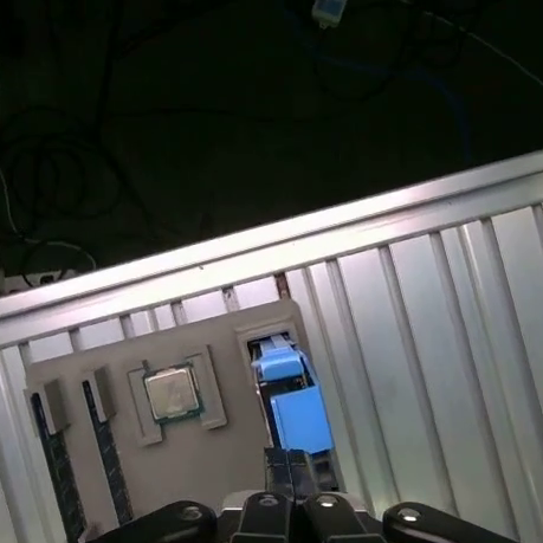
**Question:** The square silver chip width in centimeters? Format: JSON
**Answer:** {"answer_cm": 3.3}

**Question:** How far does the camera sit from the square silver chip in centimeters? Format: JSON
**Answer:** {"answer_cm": 32.9}

